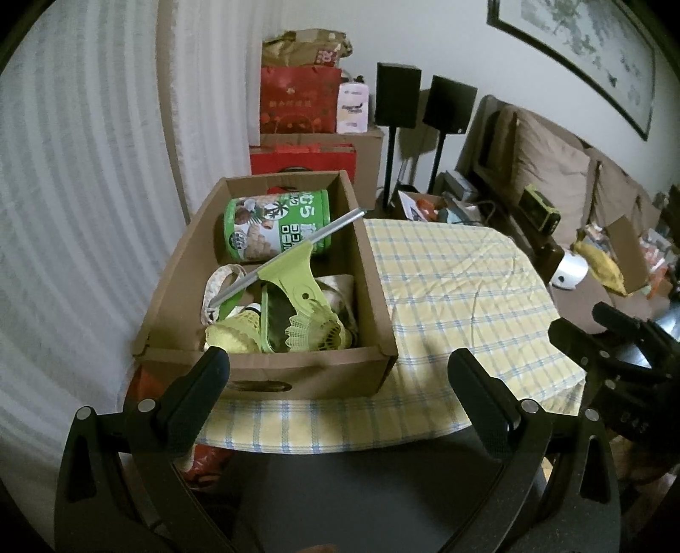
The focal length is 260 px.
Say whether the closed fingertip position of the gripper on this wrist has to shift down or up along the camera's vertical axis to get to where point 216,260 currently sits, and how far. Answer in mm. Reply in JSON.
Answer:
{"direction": "up", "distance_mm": 65}

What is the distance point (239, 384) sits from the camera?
21.0 cm

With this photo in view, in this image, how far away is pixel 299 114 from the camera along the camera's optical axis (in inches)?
26.00

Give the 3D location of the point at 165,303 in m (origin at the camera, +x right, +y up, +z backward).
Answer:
(-0.176, -0.023, -0.221)

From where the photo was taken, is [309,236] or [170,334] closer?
[170,334]

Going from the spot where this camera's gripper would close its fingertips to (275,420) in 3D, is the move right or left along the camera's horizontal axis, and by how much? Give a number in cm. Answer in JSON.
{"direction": "left", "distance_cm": 6.3}

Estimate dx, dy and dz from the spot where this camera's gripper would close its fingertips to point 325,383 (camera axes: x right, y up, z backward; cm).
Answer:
(-1.3, -5.4, -8.4)

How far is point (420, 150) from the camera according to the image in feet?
3.718

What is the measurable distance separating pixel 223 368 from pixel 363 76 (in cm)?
119.7

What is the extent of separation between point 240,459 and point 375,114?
1.001 meters

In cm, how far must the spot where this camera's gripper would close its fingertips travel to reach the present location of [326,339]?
13.9

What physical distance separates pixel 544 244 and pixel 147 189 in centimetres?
89.8

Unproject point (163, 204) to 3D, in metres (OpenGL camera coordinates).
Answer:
(-0.286, 0.122, -0.340)

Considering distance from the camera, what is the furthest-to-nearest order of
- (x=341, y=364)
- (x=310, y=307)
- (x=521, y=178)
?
(x=521, y=178) > (x=310, y=307) > (x=341, y=364)

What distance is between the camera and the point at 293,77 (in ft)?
1.893

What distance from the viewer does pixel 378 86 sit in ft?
2.379

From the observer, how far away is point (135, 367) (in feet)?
1.199

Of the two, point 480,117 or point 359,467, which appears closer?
point 359,467

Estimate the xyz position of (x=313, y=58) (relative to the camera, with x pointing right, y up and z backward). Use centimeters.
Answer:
(-7.8, 62.8, -54.3)

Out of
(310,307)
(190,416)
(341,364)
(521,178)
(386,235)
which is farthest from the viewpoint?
(521,178)

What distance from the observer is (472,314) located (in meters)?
0.336

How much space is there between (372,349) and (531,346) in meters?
0.271

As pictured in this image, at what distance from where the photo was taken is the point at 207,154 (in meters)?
0.367

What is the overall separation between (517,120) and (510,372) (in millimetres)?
1151

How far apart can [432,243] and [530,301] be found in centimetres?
20.8

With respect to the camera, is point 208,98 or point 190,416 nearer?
point 190,416

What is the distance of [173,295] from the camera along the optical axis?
0.786ft
